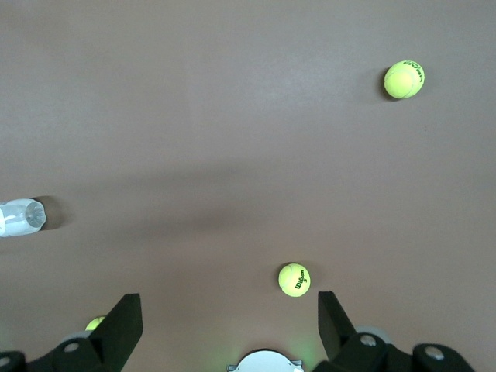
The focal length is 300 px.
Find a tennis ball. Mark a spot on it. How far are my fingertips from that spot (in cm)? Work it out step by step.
Where the fingertips would meet: pixel (230, 296), depth ≈ 16.4 cm
Tennis ball: pixel (405, 77), depth ≈ 53.2 cm
Ahead = object depth - fingertip depth = 53.2 - 16.4 = 36.8 cm
Right of the fingertips ≈ 29.0 cm
Down from the fingertips ≈ -25.7 cm
Total distance = sqrt(ahead^2 + right^2 + down^2) = sqrt(36.8^2 + 29.0^2 + (-25.7)^2) = 53.4 cm
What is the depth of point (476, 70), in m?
0.577
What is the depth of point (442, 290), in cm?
69.0
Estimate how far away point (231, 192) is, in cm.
64.3
